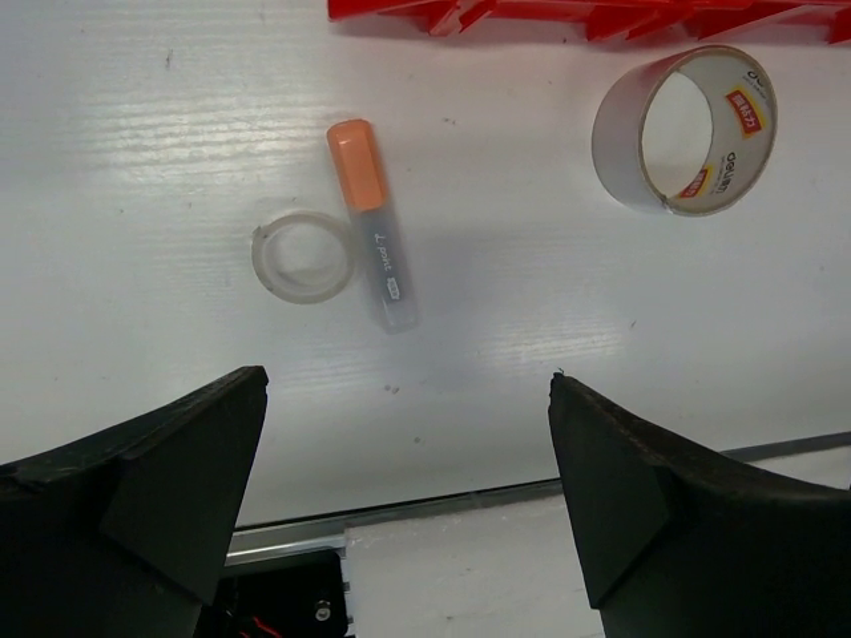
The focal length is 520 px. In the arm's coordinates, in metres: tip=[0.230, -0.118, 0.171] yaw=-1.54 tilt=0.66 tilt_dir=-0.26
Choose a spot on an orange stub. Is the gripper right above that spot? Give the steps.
Orange stub: at (353, 145)
Going straight down, the gripper lands at: (356, 284)
Offset right in the image ~ -0.002 m
Offset up in the image ~ 0.074 m
Image right, in the arm's axes = (cos(yaw), sin(yaw)) = (cos(-1.54), sin(-1.54)) = (0.031, -1.000)
Image up, in the arm's axes = (-sin(yaw), cos(yaw)) = (1.000, 0.031)
Move = offset right * image right + offset up * image up = -0.002 * (0.031, -1.000) + 0.074 * (1.000, 0.031) = (0.074, 0.004) m
Goal = tip + move = (0.230, -0.118) + (0.074, 0.004) = (0.304, -0.114) m
Distance to move = sqrt(0.074**2 + 0.004**2) = 0.074 m
Lined up (within 0.02 m)? 0.074 >= 0.02, so no
